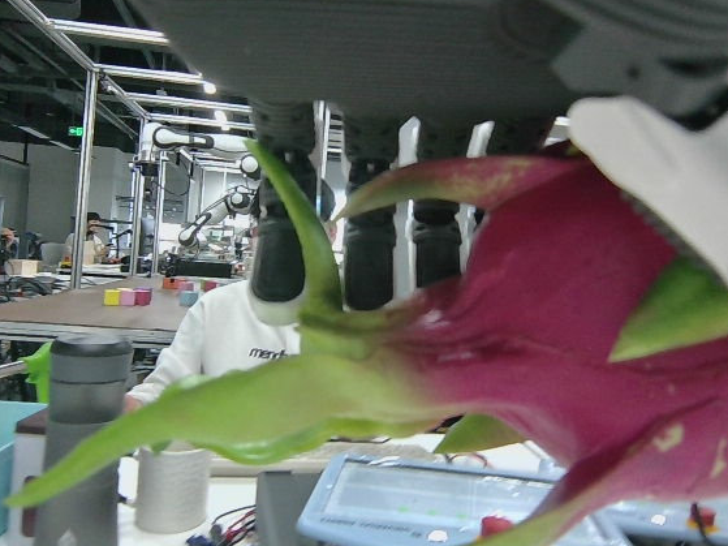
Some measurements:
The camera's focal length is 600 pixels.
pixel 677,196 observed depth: 77 millimeters
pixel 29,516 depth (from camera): 630 millimeters
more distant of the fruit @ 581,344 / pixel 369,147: pixel 369,147
